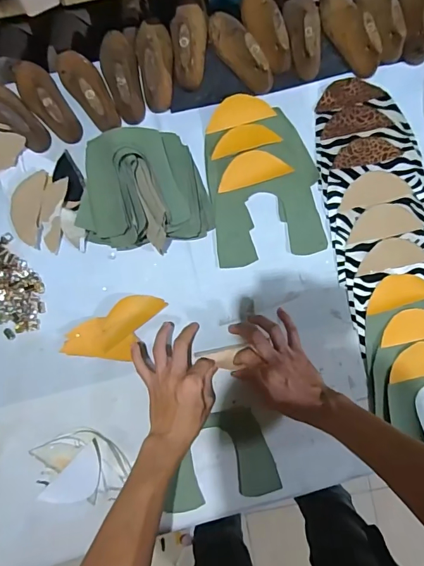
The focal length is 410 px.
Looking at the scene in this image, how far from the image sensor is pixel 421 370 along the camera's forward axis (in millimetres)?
555

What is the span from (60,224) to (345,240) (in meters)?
0.410

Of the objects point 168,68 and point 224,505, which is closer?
point 224,505

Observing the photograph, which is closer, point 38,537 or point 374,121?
point 38,537

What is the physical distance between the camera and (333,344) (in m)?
0.575

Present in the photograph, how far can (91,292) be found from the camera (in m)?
0.601

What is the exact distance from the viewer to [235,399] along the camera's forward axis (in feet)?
1.856

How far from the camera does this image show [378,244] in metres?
0.587

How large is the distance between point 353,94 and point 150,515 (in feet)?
2.063

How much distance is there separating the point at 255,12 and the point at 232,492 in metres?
0.691

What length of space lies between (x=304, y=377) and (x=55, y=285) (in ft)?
1.235

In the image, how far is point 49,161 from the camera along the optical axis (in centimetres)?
62.2

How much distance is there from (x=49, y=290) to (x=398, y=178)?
1.758 feet

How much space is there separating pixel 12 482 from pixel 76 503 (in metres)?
0.093

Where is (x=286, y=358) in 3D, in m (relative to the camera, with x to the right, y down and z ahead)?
(0.093, 0.095, 0.503)

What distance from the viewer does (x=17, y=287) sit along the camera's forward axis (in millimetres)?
600

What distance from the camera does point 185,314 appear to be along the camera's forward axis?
587 mm

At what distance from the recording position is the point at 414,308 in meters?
0.572

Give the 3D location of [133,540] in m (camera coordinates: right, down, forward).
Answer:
(-0.075, 0.245, 0.375)

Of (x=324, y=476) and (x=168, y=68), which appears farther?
(x=168, y=68)

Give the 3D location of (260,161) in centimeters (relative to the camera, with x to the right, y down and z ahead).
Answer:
(7.0, -17.4, 60.1)
